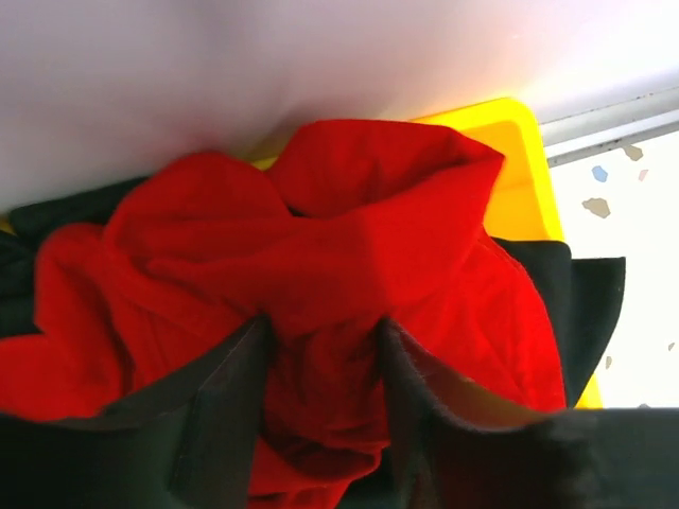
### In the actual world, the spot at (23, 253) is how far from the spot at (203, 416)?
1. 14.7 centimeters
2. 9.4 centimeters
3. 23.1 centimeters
1

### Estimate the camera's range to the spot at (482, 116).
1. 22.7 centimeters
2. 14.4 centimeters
1

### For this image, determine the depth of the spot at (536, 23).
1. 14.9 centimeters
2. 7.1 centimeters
1

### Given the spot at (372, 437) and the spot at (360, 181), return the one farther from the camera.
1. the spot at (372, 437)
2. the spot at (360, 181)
2

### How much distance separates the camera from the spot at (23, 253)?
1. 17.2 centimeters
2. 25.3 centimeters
1

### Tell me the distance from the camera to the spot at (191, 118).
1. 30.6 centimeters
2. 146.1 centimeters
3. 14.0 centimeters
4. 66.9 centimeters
3

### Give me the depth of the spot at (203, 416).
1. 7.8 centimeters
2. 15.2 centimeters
1

